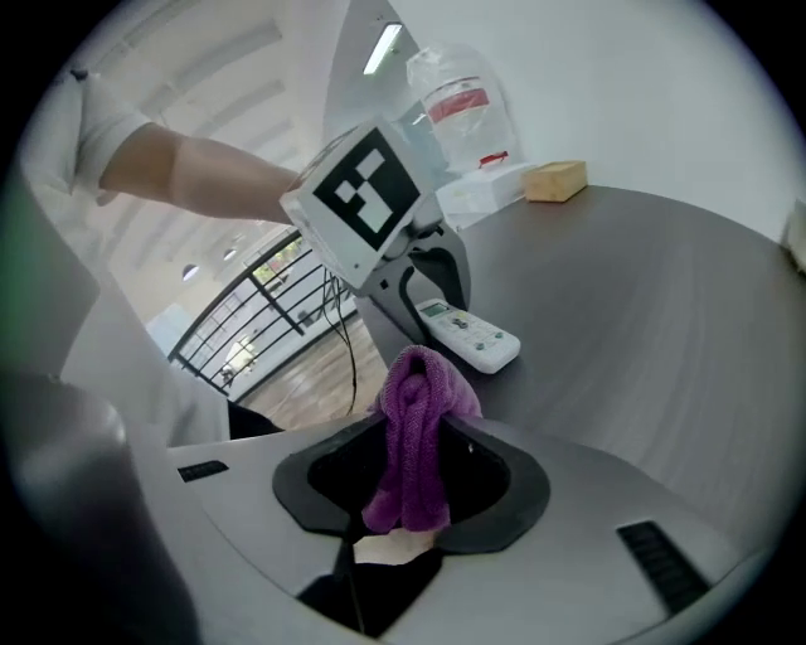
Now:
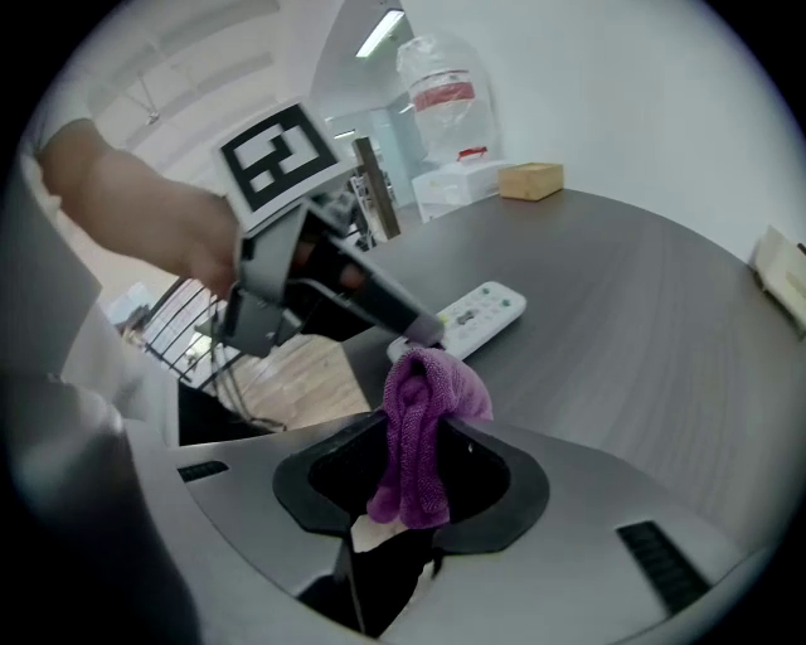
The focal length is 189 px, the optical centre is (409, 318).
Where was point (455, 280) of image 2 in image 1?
[489, 291]
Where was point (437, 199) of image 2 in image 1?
[463, 209]
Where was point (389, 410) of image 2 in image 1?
on the gripper
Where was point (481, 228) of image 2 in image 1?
[510, 235]
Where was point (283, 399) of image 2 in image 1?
[319, 413]
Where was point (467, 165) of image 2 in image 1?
[490, 172]
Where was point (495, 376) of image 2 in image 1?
[537, 387]
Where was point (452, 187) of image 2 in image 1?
[477, 195]
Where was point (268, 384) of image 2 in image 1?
[304, 399]
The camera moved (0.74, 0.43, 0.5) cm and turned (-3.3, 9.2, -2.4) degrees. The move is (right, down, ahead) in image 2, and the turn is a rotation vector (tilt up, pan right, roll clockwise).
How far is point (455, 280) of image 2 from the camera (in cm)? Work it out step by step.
Match in image 1: (489, 291)
Lens distortion: small
With the camera's turn undone = (489, 291) rotated by (3.3, -9.2, 2.4) degrees = (457, 284)
Parallax in y = 284 - 280 = 4 px, too small to triangulate
Depth ≈ 24.3 cm
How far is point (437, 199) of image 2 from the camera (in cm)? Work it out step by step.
Match in image 1: (463, 209)
Lens distortion: too large to triangulate
Depth ≈ 61.2 cm
